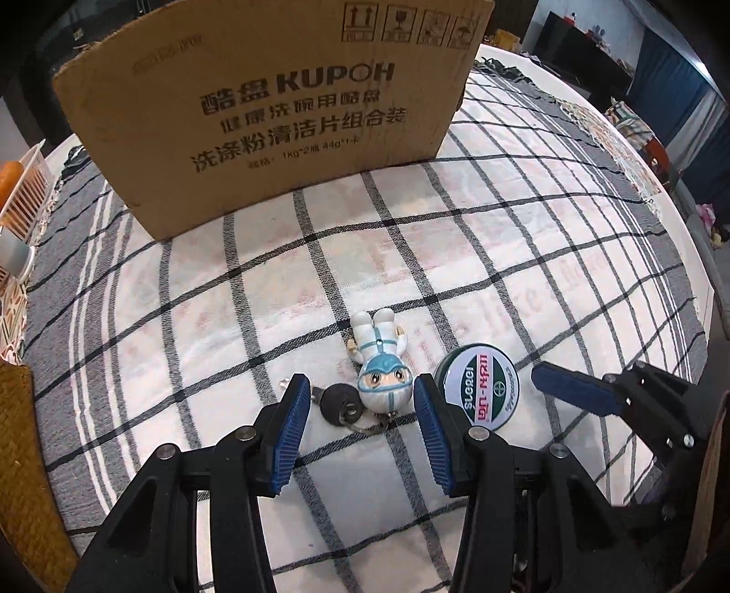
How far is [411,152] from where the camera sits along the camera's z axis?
19.0 centimetres

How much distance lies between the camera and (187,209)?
14.8 centimetres

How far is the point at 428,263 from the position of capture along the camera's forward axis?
0.560 feet

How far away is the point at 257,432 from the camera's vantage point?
7.8 centimetres

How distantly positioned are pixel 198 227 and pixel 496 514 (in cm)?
21.7

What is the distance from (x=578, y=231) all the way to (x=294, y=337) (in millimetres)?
264

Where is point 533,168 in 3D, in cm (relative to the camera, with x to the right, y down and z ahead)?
(17.8, -14.8, 22.5)

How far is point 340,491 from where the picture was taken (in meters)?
0.122

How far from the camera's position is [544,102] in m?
0.320

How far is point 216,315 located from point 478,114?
13.47 inches

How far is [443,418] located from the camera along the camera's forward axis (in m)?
0.087

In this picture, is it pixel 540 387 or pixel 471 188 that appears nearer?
pixel 540 387

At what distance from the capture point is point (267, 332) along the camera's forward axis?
0.484 ft

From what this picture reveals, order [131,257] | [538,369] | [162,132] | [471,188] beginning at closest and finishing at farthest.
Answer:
[162,132], [538,369], [131,257], [471,188]

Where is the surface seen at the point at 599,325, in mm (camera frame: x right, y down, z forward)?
(194, 13, 168)

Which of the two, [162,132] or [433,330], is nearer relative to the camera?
[162,132]

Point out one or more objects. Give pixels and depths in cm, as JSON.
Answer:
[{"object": "checked cloth", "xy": [228, 319], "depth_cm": 14.8}, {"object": "small white-and-blue figurine keychain", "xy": [381, 361], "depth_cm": 12.3}, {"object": "open-topped cardboard box", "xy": [283, 114], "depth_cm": 11.9}]

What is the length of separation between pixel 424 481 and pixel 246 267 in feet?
0.523
